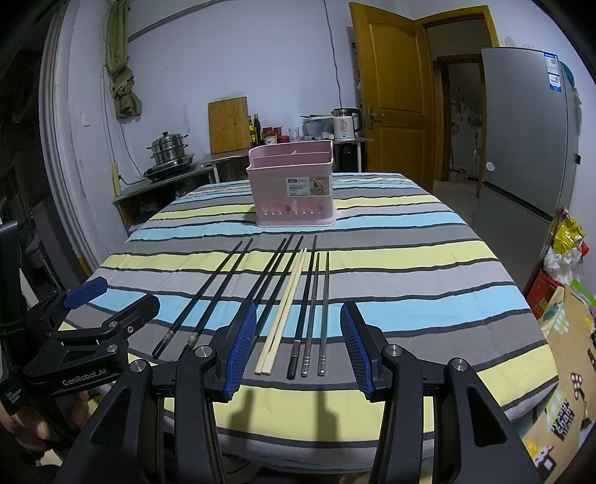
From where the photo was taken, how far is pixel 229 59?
4.225 ft

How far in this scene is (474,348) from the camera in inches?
6.06

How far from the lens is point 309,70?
1479 mm

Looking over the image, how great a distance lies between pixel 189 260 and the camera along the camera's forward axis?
0.35 m

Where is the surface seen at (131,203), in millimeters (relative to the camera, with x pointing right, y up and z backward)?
(-1172, 333, -1300)

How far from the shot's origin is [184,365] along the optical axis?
66 mm

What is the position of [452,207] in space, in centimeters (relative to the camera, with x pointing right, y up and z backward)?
(172.0, 46.6, -206.9)

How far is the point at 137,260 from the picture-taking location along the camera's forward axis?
36.5 centimetres

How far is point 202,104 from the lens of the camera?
56.05 inches

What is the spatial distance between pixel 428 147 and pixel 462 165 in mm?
1962

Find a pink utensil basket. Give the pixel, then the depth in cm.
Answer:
[292,184], 36.7 cm

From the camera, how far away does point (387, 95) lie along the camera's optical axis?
4.612ft

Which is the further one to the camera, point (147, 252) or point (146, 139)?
point (146, 139)

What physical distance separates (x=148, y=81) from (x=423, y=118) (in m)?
2.36

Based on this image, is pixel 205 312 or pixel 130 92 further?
pixel 130 92

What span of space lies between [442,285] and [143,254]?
1.651ft

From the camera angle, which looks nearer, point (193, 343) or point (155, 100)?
point (193, 343)

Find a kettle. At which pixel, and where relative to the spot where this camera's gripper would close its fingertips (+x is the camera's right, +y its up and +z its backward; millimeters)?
(346, 123), offset (342, 896, -1235)

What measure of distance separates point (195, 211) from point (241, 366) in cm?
52.7
